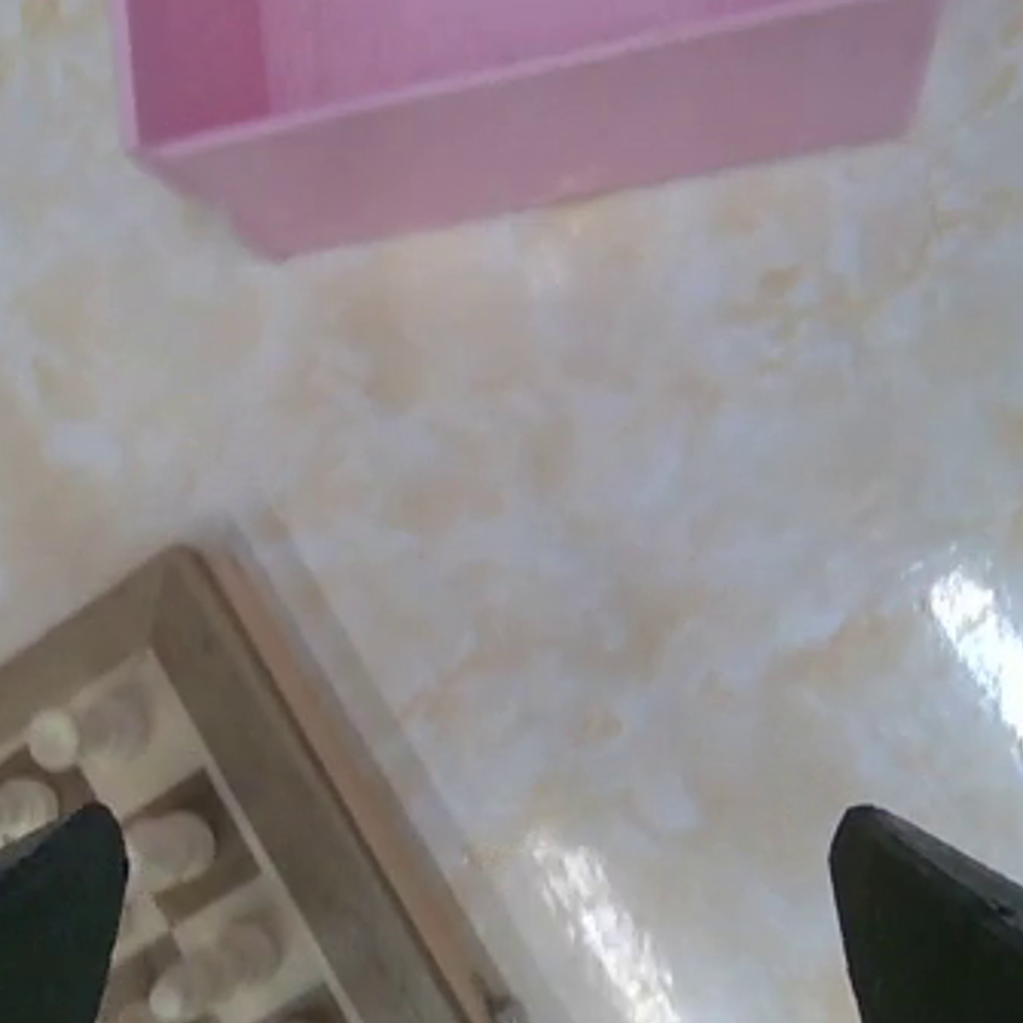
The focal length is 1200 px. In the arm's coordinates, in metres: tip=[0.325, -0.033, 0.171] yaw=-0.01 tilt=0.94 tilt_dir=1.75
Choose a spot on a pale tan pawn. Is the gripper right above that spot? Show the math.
Pale tan pawn: pixel (193, 984)
Spot straight below the gripper: (642, 779)
Gap right in the image ≈ -0.109 m
Gap up in the image ≈ -0.052 m
Image right, in the arm's axes = (cos(yaw), sin(yaw)) = (cos(-0.01), sin(-0.01)) = (1.000, -0.010)
Image up, in the arm's axes = (-sin(yaw), cos(yaw)) = (0.010, 1.000)
Move = gap right * image right + gap up * image up = -0.109 * (1.000, -0.010) + (-0.052) * (0.010, 1.000) = (-0.110, -0.051) m
Target = tip + move = (0.325, -0.033) + (-0.110, -0.051) = (0.215, -0.084) m
Distance to move = sqrt((-0.110)^2 + (-0.051)^2) = 0.121 m
Lined up (within 0.02 m)? 0.121 >= 0.02, so no
